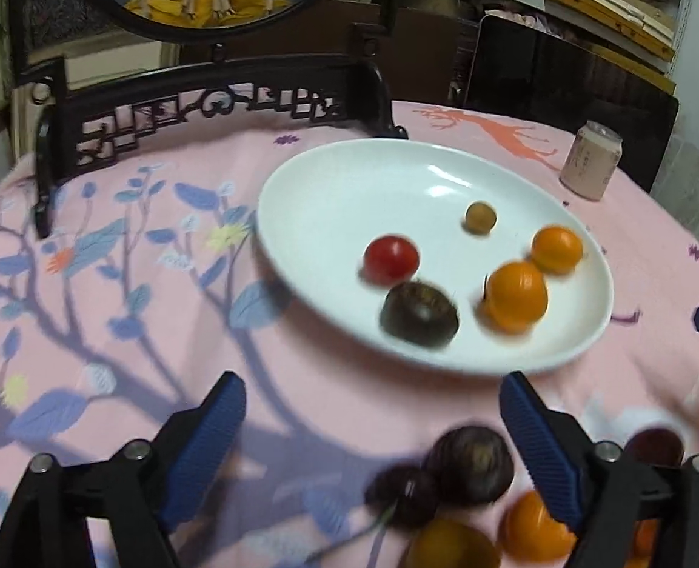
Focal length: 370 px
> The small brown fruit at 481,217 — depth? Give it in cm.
27.2 cm
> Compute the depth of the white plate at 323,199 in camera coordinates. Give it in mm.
279 mm
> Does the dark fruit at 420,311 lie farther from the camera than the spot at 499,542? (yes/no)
yes
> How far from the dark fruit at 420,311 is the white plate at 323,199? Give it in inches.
5.3 in
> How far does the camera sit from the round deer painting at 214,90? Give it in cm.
31.6 cm
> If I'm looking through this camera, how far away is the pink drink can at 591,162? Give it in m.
0.363 m
